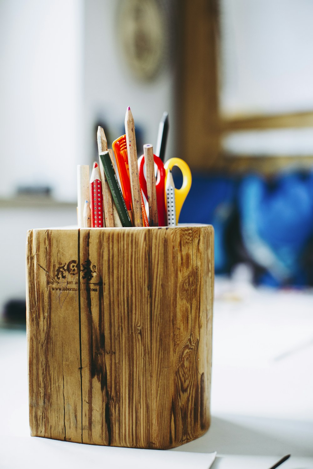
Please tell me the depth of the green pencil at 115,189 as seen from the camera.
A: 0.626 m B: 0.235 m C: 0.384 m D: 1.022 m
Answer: C
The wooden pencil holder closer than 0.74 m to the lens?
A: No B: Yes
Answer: B
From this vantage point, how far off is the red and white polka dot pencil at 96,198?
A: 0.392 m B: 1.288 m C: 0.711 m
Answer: A
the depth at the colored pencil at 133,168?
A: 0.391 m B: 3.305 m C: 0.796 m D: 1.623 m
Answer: A
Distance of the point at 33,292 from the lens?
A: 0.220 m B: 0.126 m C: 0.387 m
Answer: C
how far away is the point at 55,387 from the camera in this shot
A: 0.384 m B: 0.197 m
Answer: A
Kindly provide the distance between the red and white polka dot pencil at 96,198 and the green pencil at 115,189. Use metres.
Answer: 0.016 m
